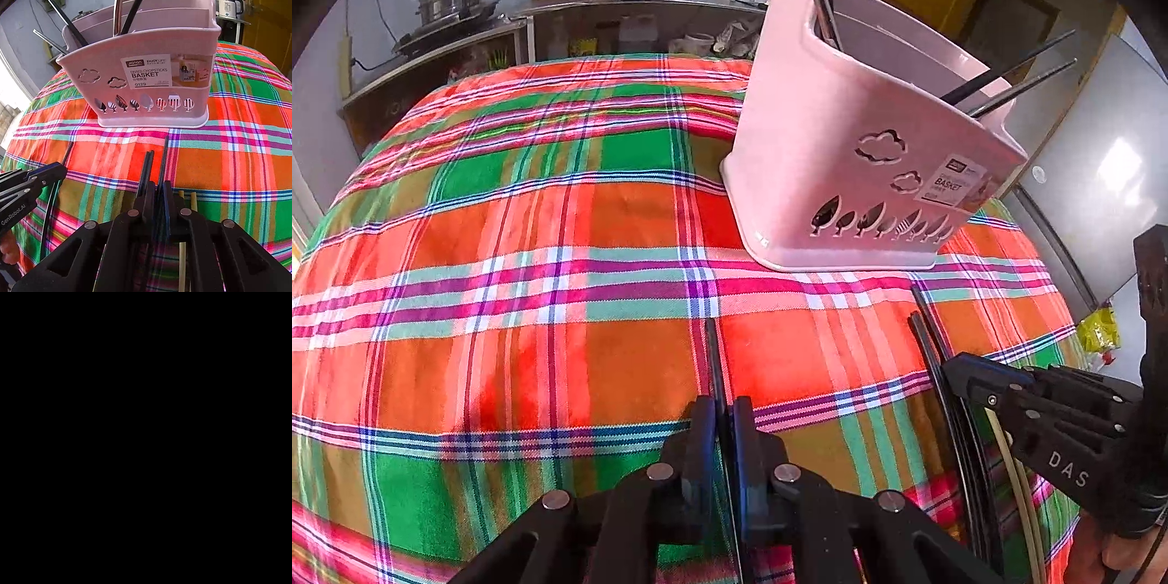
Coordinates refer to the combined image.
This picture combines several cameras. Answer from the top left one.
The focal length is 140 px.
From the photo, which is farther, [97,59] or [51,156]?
[51,156]

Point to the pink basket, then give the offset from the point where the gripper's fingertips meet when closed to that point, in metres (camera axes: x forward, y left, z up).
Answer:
(149,99), offset (0.003, 0.008, 0.087)

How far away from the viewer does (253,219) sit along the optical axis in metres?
0.08

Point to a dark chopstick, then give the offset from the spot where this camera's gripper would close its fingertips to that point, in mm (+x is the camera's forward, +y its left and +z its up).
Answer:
(164,157), offset (10, -7, 29)

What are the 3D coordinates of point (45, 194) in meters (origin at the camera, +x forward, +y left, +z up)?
(0.149, 0.144, -0.066)

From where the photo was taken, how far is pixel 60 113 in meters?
0.22

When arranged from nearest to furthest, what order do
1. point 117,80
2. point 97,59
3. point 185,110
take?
point 97,59 < point 117,80 < point 185,110

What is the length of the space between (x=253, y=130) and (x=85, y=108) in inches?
9.57

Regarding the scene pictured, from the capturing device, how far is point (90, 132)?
178mm

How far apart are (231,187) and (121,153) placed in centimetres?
12.0

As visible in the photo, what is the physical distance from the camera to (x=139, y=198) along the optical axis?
0.10 m

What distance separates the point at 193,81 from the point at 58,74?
1.700 feet

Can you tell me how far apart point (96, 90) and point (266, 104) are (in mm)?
224

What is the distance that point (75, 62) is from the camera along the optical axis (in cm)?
9.5

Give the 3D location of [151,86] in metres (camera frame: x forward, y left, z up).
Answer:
(0.116, -0.004, 0.053)

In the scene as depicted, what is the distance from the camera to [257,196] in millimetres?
93

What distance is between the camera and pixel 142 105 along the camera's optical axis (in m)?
0.14

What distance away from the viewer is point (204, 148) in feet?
0.43

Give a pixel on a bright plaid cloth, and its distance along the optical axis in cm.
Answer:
(259,157), 10.9 cm

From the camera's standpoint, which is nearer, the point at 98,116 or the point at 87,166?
the point at 87,166
